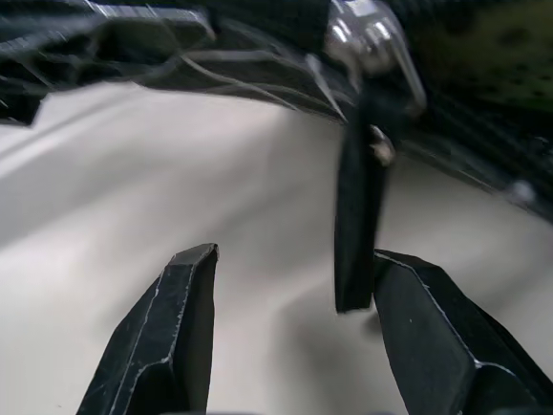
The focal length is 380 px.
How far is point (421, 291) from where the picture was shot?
0.073 meters

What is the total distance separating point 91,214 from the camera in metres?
0.182

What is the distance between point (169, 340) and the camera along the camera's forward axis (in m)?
0.059

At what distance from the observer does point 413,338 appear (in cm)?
7.5

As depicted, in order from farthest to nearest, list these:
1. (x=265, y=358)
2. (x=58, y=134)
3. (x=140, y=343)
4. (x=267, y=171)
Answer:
(x=58, y=134)
(x=267, y=171)
(x=265, y=358)
(x=140, y=343)

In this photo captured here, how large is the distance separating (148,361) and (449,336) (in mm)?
49

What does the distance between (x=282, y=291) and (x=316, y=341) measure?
0.020 meters

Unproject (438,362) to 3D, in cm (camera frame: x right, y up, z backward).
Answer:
(2.9, -2.7, -6.6)

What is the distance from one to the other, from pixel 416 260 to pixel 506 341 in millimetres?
26

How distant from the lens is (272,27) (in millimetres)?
70

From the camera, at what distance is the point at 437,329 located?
0.067 metres

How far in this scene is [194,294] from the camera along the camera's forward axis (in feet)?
0.232

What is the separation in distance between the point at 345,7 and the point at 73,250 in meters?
0.160

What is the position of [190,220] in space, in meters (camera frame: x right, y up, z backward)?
(-0.037, -0.006, -0.161)

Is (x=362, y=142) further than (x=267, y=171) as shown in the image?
No

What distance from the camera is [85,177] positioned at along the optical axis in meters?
0.203

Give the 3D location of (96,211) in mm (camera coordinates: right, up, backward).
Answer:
(-89, -2, -183)

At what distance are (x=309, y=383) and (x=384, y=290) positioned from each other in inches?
1.37

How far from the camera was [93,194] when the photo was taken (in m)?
0.192

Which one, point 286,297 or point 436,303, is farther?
point 286,297

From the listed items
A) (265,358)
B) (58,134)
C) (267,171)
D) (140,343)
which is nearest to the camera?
(140,343)

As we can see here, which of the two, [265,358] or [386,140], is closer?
[386,140]
